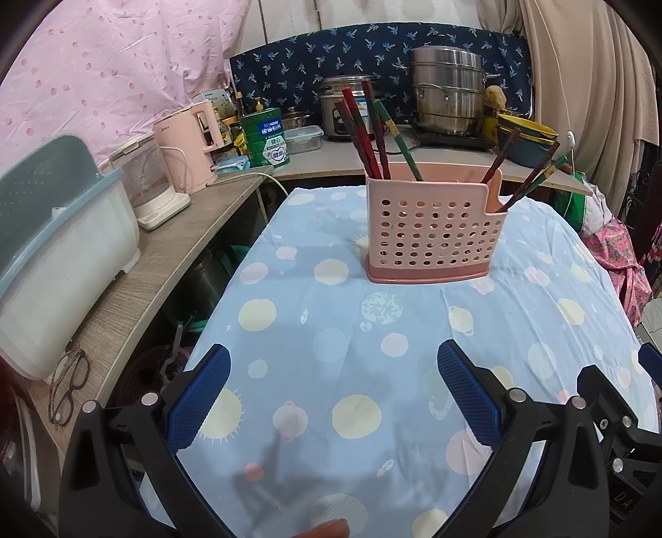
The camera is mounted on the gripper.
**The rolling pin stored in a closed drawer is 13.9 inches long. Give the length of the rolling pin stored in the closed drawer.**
13.9 inches

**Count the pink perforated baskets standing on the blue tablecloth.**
One

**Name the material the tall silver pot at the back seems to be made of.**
Stainless steel

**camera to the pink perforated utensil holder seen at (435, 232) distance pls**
27.8 cm

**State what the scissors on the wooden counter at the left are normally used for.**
They are normally used for cutting things.

